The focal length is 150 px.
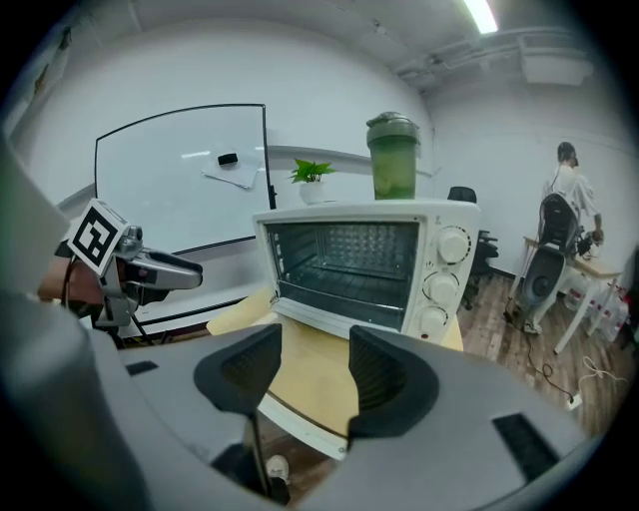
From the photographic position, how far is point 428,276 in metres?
0.18

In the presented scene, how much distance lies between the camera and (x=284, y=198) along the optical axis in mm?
1274

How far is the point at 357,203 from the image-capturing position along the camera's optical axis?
0.698ft

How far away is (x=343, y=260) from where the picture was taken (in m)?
0.54

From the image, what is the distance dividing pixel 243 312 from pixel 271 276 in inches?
5.95

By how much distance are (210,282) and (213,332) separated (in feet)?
3.28

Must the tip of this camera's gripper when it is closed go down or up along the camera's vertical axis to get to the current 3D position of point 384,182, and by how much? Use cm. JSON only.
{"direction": "up", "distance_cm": 16.6}

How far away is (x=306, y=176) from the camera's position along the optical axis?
28.4 cm

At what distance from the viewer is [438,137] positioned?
6.339 feet

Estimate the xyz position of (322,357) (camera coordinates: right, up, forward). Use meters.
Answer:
(0.009, -0.208, 0.253)

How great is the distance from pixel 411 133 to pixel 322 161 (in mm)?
1383

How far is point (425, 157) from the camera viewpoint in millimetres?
2028

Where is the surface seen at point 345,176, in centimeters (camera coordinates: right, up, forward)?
(30.1, 80.9, 153.5)

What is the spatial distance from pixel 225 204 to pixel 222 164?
245 millimetres

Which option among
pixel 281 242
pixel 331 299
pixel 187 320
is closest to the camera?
pixel 331 299

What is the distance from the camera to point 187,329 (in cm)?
108.5

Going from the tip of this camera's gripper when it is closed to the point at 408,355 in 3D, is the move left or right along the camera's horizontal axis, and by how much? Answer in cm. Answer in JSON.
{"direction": "right", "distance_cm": 4.7}

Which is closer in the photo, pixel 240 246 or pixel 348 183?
pixel 240 246

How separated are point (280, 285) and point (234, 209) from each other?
704 mm

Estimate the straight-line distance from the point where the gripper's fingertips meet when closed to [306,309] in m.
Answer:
0.27

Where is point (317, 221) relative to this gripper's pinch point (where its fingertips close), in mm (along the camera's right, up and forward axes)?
(4, 104, 153)

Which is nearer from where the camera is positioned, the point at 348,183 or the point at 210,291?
the point at 210,291

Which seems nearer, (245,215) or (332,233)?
(332,233)

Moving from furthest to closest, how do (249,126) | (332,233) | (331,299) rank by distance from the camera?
(249,126), (332,233), (331,299)

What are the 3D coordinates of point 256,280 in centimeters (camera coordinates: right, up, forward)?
(-56.9, -28.4, 129.9)

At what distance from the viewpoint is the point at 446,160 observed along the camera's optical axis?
1964 mm

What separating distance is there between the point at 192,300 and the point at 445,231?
161.0 cm
